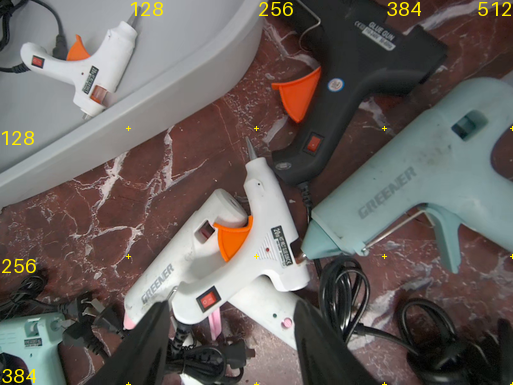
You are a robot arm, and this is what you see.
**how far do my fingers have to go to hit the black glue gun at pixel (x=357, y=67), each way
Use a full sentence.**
The TCP reaches the black glue gun at pixel (x=357, y=67) after a tool-frame translation of 0.094 meters to the right, 0.092 meters up and 0.122 meters forward.

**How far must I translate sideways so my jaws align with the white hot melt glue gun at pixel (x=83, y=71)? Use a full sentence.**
Relative to the jaws, the side-to-side position of the white hot melt glue gun at pixel (x=83, y=71) is 0.167 meters to the left.

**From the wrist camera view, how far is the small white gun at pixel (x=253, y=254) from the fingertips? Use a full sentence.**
The small white gun at pixel (x=253, y=254) sits 0.076 meters from the gripper's fingertips.

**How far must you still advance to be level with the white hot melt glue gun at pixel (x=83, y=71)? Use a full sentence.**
The fingertips would draw even with the white hot melt glue gun at pixel (x=83, y=71) after a forward move of 0.209 meters.

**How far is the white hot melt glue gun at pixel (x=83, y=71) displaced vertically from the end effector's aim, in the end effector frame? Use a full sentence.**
In the wrist view, the vertical jog that puts the tool tip in line with the white hot melt glue gun at pixel (x=83, y=71) is 0.090 meters up.

